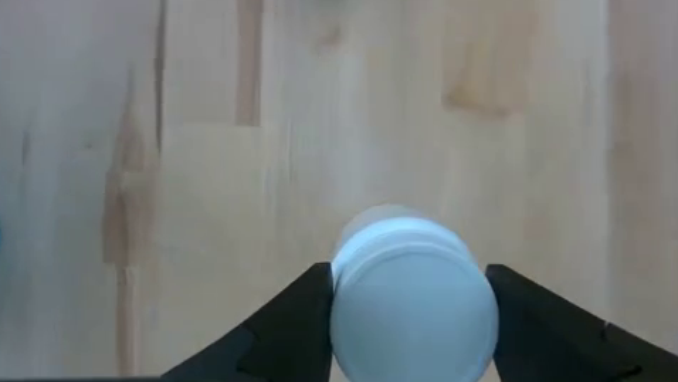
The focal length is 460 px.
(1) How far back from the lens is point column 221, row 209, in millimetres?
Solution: 213 mm
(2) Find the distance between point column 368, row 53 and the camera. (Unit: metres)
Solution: 0.22 m
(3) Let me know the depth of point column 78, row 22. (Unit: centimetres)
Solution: 21 cm
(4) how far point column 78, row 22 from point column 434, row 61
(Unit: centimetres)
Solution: 16 cm
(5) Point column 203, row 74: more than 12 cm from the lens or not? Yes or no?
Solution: yes
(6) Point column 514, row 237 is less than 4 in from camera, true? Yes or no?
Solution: no
